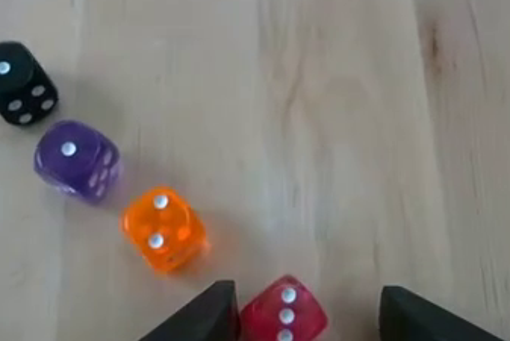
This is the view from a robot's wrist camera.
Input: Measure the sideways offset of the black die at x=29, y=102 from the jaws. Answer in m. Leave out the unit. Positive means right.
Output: -0.06
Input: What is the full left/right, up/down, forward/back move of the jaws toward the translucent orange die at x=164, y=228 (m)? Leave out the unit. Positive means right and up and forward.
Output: [-0.03, +0.02, -0.01]
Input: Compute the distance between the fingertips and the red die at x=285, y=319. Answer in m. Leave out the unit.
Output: 0.02
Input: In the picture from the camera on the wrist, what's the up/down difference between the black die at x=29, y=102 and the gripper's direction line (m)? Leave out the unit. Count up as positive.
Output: +0.05
